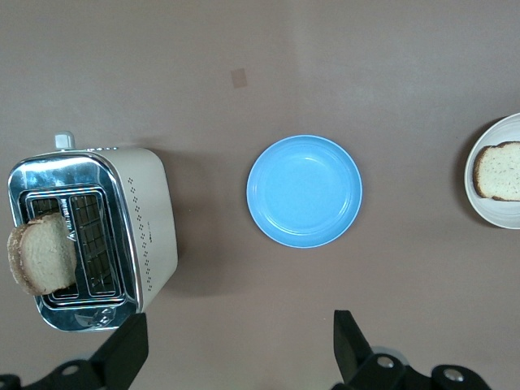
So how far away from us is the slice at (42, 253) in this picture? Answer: 0.392m
